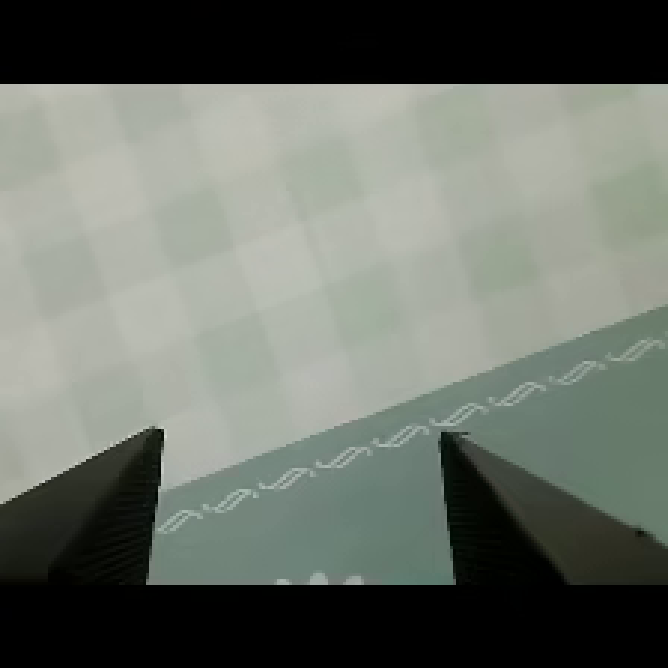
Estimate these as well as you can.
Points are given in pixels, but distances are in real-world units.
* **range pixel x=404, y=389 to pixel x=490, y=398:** 50 millimetres
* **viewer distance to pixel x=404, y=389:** 412 millimetres
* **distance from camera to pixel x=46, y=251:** 410 millimetres
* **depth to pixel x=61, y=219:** 409 millimetres
